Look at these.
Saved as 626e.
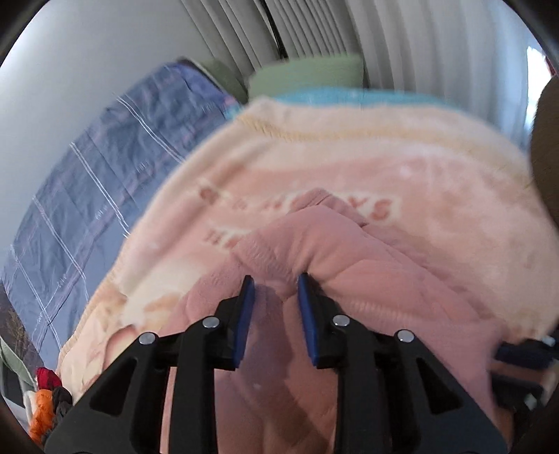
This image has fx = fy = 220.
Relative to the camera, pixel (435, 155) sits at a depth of 21.4 cm.
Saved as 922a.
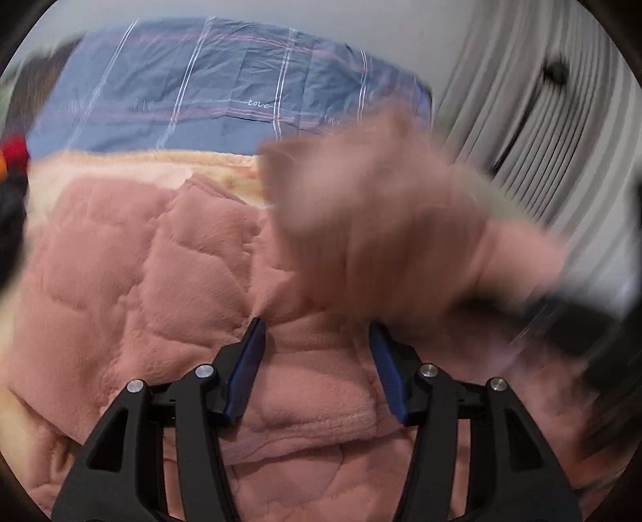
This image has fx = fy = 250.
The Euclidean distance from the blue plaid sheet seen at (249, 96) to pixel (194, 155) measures 37.1 cm.
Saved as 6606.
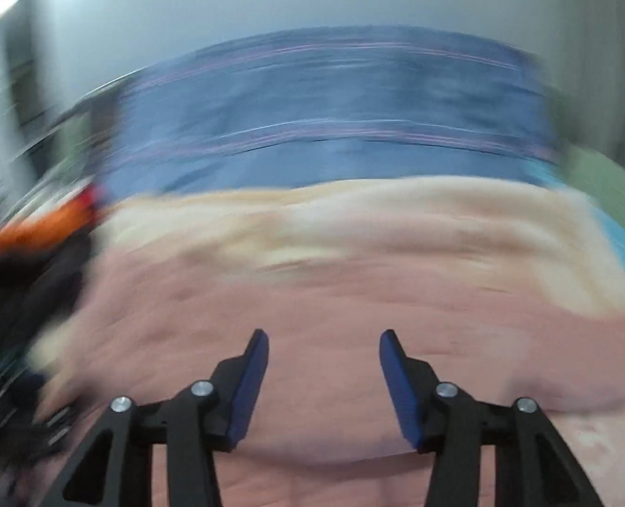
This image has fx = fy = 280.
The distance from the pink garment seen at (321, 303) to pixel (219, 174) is 61.2 cm.
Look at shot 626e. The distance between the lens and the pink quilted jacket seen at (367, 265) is 10.9 cm.
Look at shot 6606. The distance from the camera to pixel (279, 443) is 16.7 cm.
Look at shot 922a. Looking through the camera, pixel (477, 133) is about 89.5 cm away.
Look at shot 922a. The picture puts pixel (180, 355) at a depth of 8.6 cm.
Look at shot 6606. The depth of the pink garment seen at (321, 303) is 26.2 cm.
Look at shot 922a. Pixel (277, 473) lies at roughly 7.7 cm from the camera.
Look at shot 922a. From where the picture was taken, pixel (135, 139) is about 44.7 cm away.
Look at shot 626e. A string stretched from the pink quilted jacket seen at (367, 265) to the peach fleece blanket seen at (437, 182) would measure 16.9 cm.
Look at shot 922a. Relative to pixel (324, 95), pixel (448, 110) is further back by 33.0 cm.
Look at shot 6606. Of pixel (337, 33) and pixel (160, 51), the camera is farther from pixel (160, 51).
